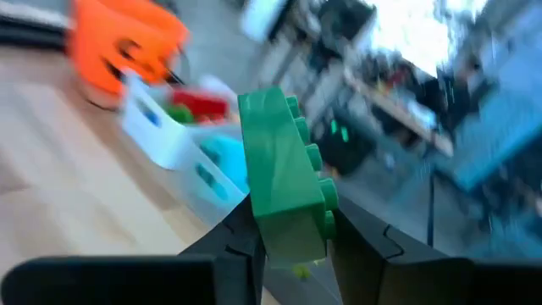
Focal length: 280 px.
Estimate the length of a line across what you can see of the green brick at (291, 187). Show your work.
True span ≈ 7.1 cm
Opposite edges: (271, 88), (306, 261)
Apparent span = √((306 - 271)² + (261 - 88)²) = 177 px
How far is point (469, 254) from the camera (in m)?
2.927
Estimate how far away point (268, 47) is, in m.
4.371
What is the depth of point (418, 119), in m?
2.696
